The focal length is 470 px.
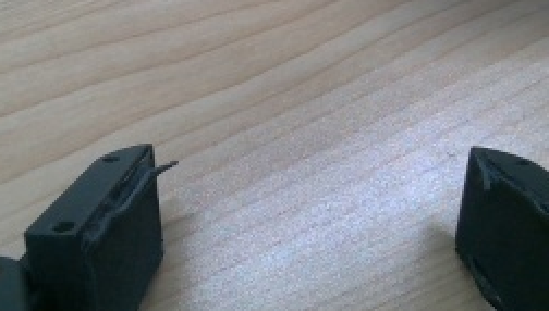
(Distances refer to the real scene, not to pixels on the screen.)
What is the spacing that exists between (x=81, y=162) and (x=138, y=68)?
30 mm

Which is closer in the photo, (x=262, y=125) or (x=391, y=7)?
(x=262, y=125)

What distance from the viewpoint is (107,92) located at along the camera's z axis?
125 mm

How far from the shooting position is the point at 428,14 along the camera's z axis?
0.459 feet

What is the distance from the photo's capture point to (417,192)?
0.365 feet

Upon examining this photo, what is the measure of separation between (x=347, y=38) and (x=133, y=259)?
0.09 metres

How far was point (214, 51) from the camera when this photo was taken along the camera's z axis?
13.2cm

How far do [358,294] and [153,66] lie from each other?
0.261 feet

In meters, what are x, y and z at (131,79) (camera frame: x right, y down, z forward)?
(-0.038, -0.020, 0.127)

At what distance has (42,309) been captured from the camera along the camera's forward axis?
2.61 inches

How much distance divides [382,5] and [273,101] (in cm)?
4.7

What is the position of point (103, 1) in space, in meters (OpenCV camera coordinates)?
(-0.050, -0.045, 0.142)

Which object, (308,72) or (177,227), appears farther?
(308,72)

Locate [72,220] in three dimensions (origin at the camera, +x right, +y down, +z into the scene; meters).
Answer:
(-0.029, 0.009, 0.067)

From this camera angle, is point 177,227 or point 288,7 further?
point 288,7

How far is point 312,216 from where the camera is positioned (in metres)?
0.11

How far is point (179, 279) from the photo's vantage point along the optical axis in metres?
0.10

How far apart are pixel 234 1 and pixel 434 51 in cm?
5.9

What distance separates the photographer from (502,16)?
0.458 ft

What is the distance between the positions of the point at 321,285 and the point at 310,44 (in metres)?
0.07

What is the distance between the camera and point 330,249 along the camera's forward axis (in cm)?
10.4
